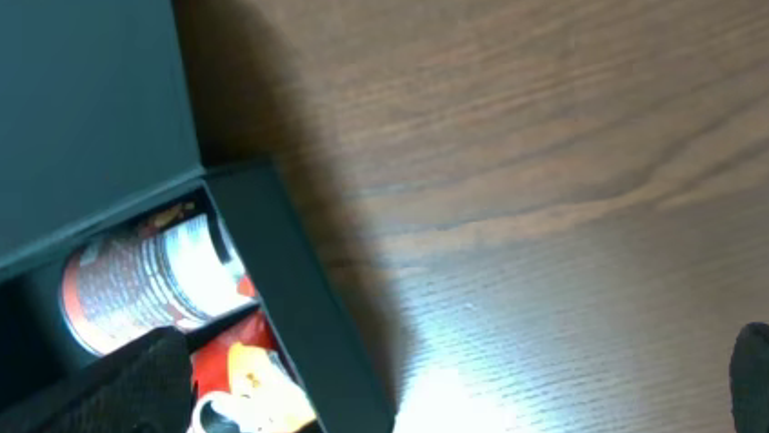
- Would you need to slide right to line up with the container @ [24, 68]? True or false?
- false
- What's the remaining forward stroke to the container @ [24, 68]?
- About 0.241 m, forward only.
